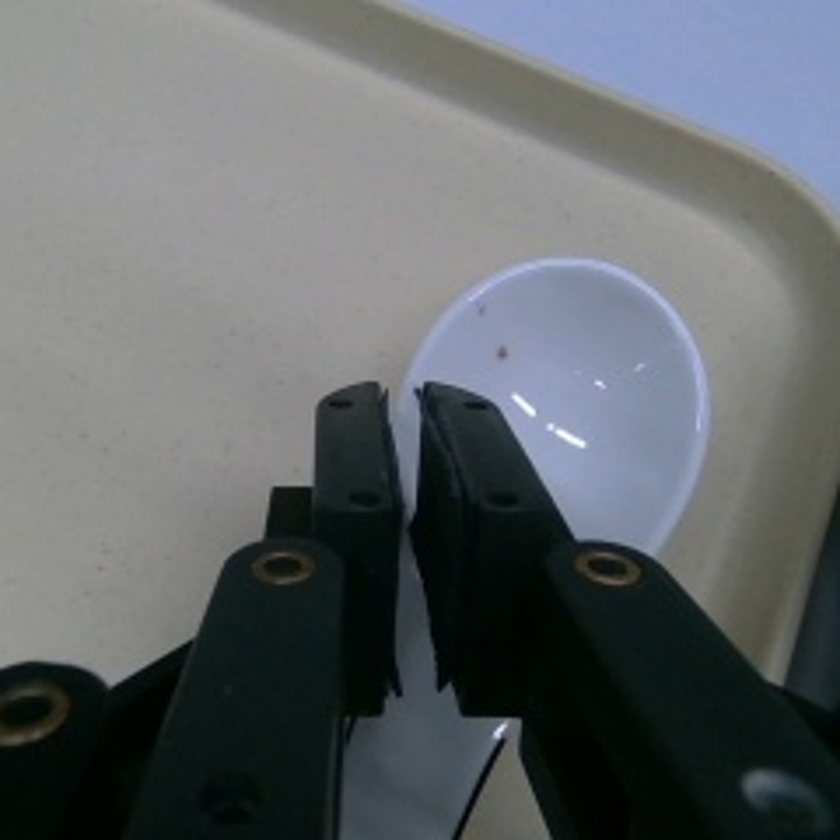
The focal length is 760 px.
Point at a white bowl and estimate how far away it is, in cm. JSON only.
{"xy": [561, 341], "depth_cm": 11.6}
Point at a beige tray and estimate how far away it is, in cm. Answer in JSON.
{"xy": [12, 239], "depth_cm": 14.3}
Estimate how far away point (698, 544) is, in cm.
11.6
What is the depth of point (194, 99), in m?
0.162
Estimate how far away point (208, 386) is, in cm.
13.0
